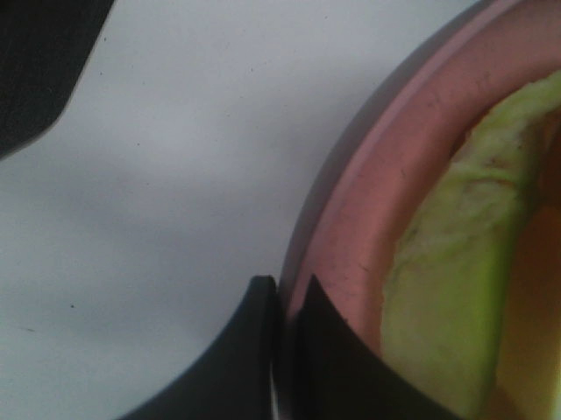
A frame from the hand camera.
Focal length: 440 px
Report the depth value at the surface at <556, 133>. 12.6 cm.
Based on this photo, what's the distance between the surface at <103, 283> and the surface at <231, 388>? 19.9 cm.
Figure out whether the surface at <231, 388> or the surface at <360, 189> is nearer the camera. The surface at <231, 388>.
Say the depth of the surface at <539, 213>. 13.0 cm.
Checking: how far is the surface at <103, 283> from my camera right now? 24.4 cm.
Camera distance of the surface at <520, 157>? 12.8 cm.
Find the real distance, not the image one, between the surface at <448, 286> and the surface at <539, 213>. 3.4 cm.
